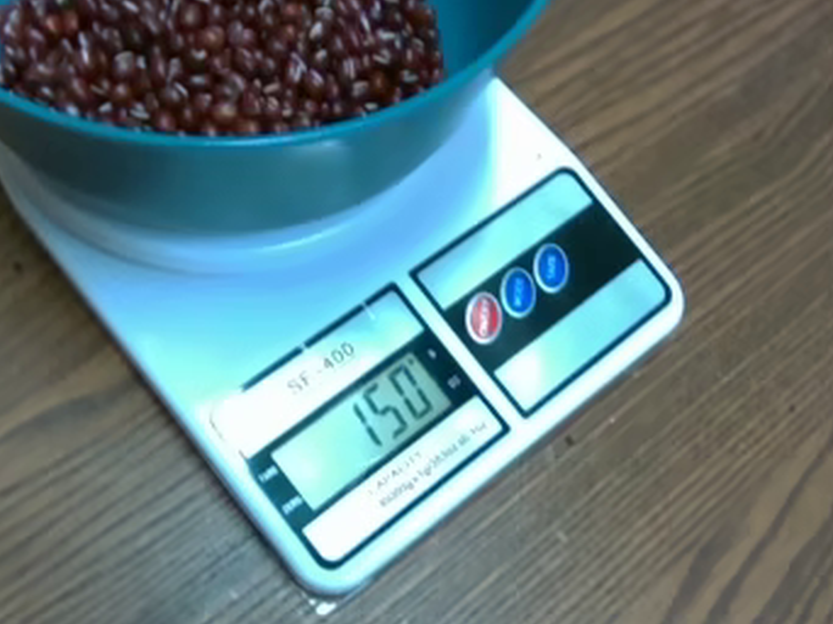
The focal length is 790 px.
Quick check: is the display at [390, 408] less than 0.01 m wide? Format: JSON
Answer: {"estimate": false}
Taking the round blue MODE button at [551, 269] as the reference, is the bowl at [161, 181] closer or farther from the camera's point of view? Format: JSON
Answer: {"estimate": "closer"}
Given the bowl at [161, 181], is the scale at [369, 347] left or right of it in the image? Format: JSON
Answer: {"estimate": "right"}
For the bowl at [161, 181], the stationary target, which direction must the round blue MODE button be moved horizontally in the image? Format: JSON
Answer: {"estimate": "left"}
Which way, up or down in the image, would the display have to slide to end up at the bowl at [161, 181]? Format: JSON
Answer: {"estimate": "up"}
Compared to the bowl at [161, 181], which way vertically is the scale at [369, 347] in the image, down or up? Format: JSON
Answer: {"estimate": "down"}
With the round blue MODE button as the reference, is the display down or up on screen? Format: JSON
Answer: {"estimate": "down"}
